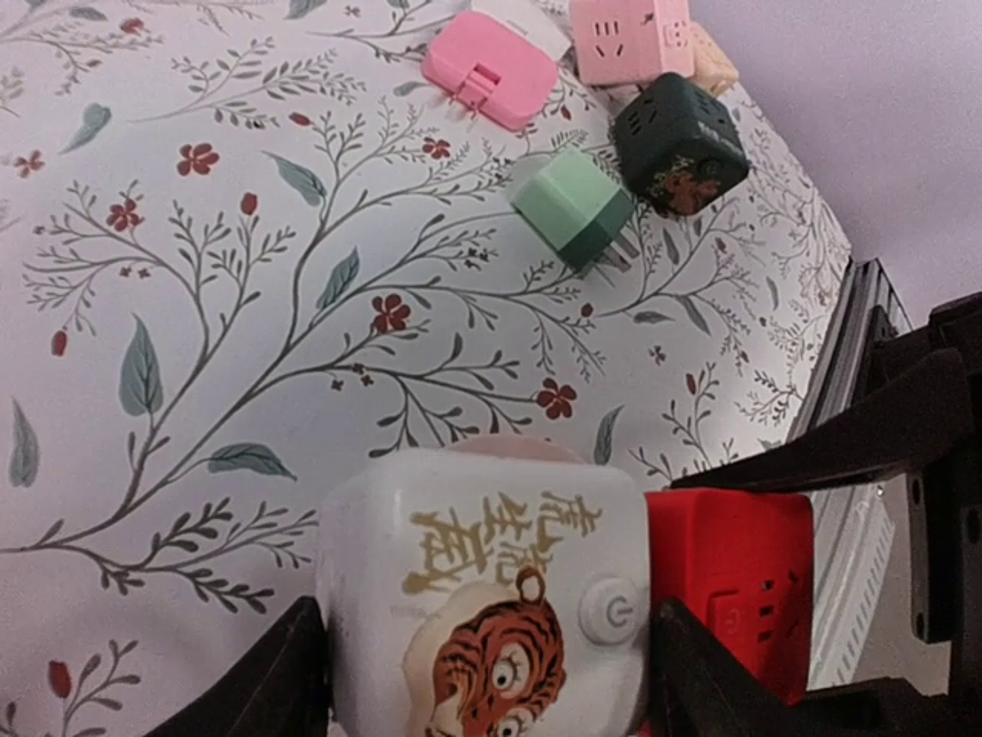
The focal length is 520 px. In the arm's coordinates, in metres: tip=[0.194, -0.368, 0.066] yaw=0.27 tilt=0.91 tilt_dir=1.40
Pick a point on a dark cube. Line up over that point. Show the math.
Dark cube: pixel (678, 142)
Going straight down, the gripper lands at: (488, 632)
Offset right in the image ≈ 0.123 m
Offset up in the image ≈ 0.210 m
Image right, in the arm's axes = (cos(yaw), sin(yaw)) = (cos(0.27), sin(0.27)) = (0.964, 0.267)
Image up, in the arm's axes = (-sin(yaw), cos(yaw)) = (-0.267, 0.964)
Move = offset right * image right + offset up * image up = 0.123 * (0.964, 0.267) + 0.210 * (-0.267, 0.964) = (0.063, 0.235) m
Target = tip + move = (0.194, -0.368) + (0.063, 0.235) = (0.257, -0.133) m
Distance to move = sqrt(0.063^2 + 0.235^2) = 0.243 m
Lined up before moving (within 0.02 m)? 0.243 >= 0.02, so no
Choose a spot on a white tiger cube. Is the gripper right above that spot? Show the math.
White tiger cube: pixel (493, 591)
Going straight down, the gripper lands at: (488, 632)
Offset right in the image ≈ -0.010 m
Offset up in the image ≈ 0.010 m
Image right, in the arm's axes = (cos(yaw), sin(yaw)) = (cos(0.27), sin(0.27)) = (0.964, 0.267)
Image up, in the arm's axes = (-sin(yaw), cos(yaw)) = (-0.267, 0.964)
Move = offset right * image right + offset up * image up = -0.010 * (0.964, 0.267) + 0.010 * (-0.267, 0.964) = (-0.012, 0.007) m
Target = tip + move = (0.194, -0.368) + (-0.012, 0.007) = (0.182, -0.361) m
Distance to move = sqrt((-0.012)^2 + 0.007^2) = 0.014 m
Lined up (within 0.02 m)? 0.014 < 0.02, so yes
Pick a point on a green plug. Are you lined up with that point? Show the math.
Green plug: pixel (577, 208)
Going straight down, the gripper lands at: (488, 632)
Offset right in the image ≈ 0.066 m
Offset up in the image ≈ 0.154 m
Image right, in the arm's axes = (cos(yaw), sin(yaw)) = (cos(0.27), sin(0.27)) = (0.964, 0.267)
Image up, in the arm's axes = (-sin(yaw), cos(yaw)) = (-0.267, 0.964)
Move = offset right * image right + offset up * image up = 0.066 * (0.964, 0.267) + 0.154 * (-0.267, 0.964) = (0.023, 0.166) m
Target = tip + move = (0.194, -0.368) + (0.023, 0.166) = (0.217, -0.202) m
Distance to move = sqrt(0.023^2 + 0.166^2) = 0.168 m
Lined up (within 0.02 m)? 0.168 >= 0.02, so no
